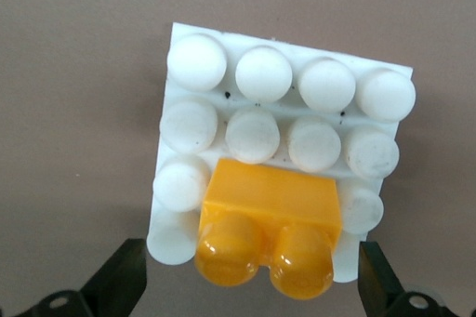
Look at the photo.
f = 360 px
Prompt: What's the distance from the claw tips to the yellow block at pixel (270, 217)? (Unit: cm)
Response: 1.7 cm

